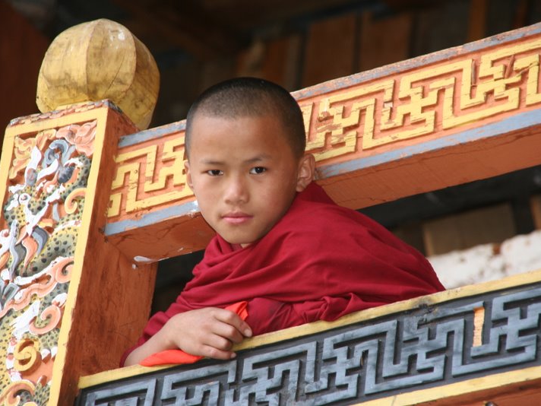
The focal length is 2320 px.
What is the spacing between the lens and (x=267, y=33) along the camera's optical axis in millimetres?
13078

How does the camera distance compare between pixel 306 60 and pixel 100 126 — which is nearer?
pixel 100 126

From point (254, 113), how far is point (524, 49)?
611 millimetres

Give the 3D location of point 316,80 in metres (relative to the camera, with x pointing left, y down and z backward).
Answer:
(-0.24, -0.65, -12.29)

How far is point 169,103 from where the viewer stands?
42.9ft

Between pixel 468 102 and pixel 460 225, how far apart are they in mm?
5523

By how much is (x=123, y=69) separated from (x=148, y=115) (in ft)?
0.95

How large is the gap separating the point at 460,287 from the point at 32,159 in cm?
172

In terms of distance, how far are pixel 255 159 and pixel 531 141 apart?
1.99 feet

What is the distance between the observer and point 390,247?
4950 millimetres

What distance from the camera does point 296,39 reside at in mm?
12789

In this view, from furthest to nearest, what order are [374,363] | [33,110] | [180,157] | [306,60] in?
[306,60] > [33,110] > [180,157] > [374,363]

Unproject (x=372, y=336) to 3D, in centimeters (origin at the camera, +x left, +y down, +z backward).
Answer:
(-20, 26, -450)

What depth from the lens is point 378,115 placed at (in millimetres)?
5239

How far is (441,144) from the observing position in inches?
196

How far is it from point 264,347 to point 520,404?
0.76 metres

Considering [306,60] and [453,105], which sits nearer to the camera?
[453,105]

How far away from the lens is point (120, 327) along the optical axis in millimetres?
5566

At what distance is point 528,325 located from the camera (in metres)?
4.21

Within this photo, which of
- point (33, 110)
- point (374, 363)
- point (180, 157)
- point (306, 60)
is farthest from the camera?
point (306, 60)

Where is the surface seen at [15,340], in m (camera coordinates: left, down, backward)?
(0.59, 0.32, -5.37)

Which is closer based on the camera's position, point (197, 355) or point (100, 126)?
point (197, 355)

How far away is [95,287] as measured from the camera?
5.41 meters
